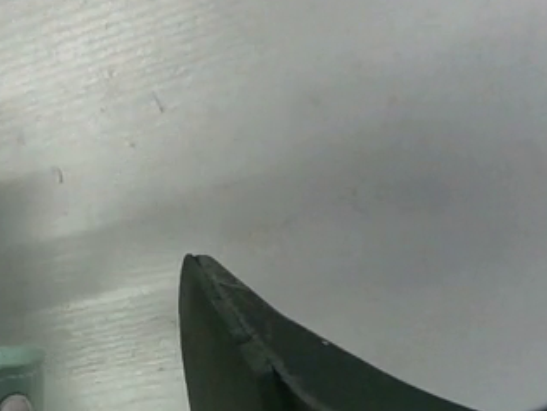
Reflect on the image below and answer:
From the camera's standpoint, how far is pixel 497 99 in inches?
9.23

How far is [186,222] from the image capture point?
0.235 metres

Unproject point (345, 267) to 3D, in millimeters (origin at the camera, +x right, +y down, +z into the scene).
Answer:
(20, 19, 240)

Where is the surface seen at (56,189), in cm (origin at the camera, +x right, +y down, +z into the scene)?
(-6.8, -0.5, 23.1)

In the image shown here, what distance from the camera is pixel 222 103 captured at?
23.0cm

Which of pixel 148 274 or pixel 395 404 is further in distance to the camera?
pixel 148 274

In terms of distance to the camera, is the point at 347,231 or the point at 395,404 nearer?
the point at 395,404

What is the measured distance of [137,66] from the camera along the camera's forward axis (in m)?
0.226

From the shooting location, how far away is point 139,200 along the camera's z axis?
233mm

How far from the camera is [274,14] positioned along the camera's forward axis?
0.226 meters

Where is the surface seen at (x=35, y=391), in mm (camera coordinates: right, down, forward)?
(-77, 61, 237)

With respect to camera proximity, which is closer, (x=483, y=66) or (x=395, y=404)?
(x=395, y=404)

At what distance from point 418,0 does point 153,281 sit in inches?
4.49

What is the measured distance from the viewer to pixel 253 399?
86 millimetres

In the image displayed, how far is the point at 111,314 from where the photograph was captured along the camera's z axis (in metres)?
0.238

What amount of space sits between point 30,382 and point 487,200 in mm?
150

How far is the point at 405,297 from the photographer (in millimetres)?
242

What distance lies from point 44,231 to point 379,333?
10.8cm

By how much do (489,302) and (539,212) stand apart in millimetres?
30

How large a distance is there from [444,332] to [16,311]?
132 millimetres
